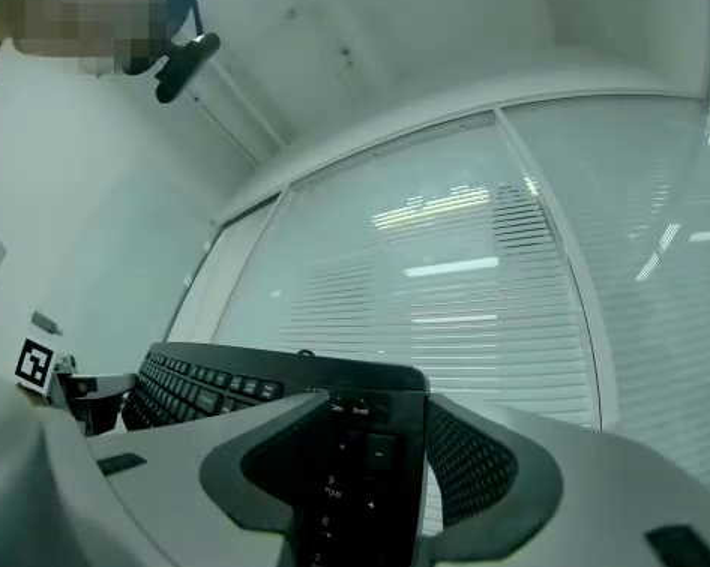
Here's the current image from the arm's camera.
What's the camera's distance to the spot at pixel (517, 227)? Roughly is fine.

Estimated at 46 cm.

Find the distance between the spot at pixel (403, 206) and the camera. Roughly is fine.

Estimated at 73 cm.

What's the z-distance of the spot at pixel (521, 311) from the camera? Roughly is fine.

It's roughly 36 cm from the lens.

